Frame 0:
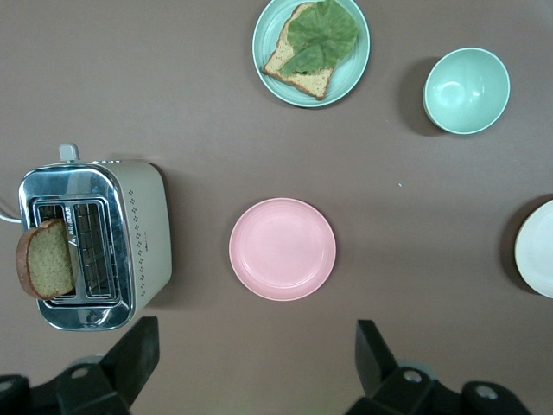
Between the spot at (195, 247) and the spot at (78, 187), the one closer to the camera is the spot at (78, 187).
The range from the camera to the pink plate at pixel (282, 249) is 641 mm.
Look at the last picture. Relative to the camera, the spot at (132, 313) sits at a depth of 502 mm.
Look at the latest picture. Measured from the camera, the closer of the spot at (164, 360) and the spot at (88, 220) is the spot at (88, 220).
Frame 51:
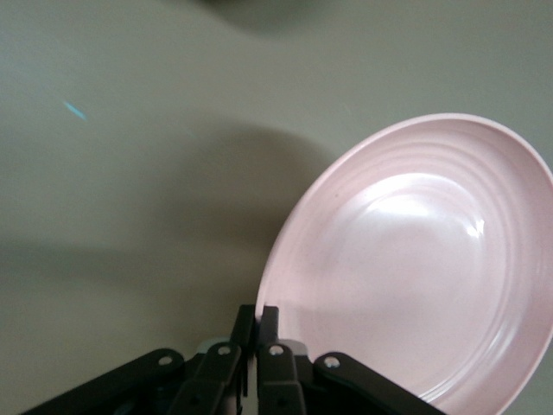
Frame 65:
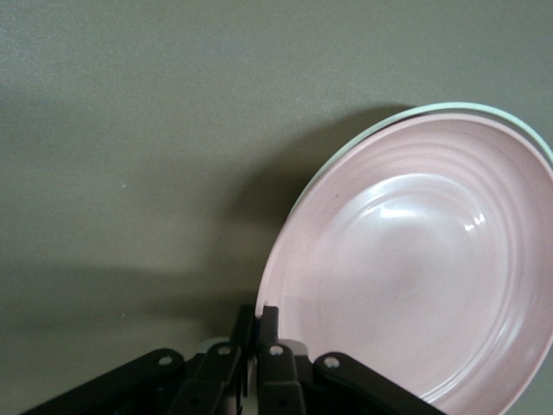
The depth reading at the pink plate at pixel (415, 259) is 188 mm.
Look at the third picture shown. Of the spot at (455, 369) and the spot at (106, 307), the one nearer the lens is the spot at (106, 307).
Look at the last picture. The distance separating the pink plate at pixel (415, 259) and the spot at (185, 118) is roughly 143 mm.
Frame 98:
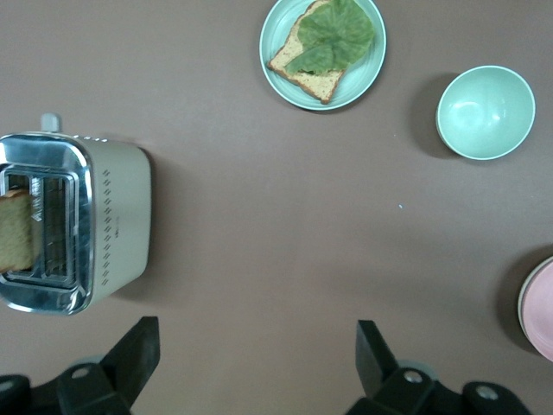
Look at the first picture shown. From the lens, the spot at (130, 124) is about 623 mm away.
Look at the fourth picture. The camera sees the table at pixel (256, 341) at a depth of 619 mm.
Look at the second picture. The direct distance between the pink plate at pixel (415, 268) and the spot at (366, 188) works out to 57 mm.
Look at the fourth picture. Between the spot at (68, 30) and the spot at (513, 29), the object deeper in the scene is the spot at (68, 30).
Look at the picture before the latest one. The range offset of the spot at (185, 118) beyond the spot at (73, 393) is 58 mm.
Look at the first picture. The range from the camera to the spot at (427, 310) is 645 mm.
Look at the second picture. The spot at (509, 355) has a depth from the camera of 204 mm.
